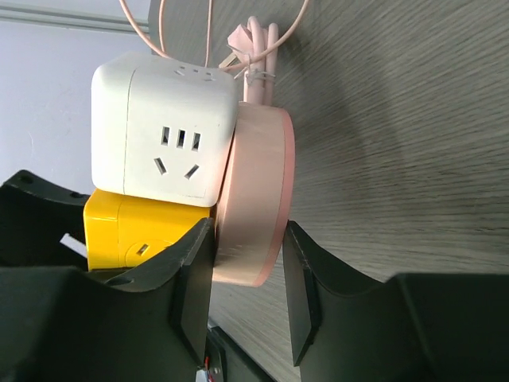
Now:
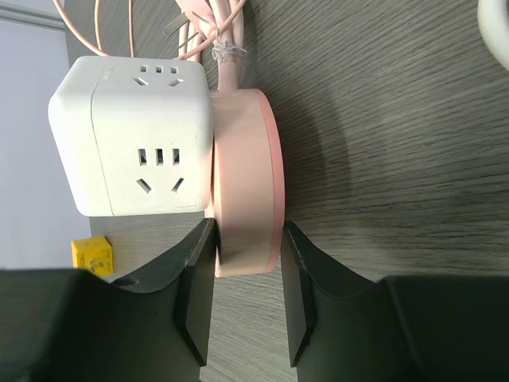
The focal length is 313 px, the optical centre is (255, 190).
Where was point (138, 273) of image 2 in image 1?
on the gripper
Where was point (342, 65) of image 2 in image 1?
[461, 61]
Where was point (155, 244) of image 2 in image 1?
hidden
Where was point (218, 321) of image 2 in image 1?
hidden
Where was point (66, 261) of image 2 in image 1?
hidden
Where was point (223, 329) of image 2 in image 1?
hidden
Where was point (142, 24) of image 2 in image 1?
[222, 24]
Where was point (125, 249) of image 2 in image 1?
hidden
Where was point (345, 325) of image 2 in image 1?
on the gripper
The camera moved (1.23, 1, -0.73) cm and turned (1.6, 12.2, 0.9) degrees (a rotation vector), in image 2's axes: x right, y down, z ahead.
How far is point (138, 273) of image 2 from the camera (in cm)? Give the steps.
Match in image 1: it moves with the camera, so can't triangulate
Depth ≈ 8.2 cm
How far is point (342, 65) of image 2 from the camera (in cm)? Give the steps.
Match in image 1: (461, 61)
Lens distortion: small
Without the rotation = (461, 61) rotated by (-1.6, -12.2, -0.9) degrees = (373, 81)
Disparity in x = 373 - 342 = 31 px
Pixels from centre = 373 - 255 = 118 px
Depth = (focal length × move right - pixels from centre × move ahead) / disparity = (313 × 1.23 - 118 × (-0.73)) / 31 = (384.99 - (-86.14)) / 31 = 471.13 / 31 = 15.2 cm
